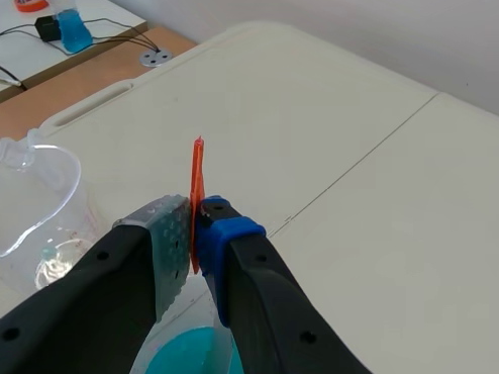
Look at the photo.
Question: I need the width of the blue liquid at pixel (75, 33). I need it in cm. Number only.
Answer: 6.1

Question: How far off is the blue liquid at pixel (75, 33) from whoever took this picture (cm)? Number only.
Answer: 91.0

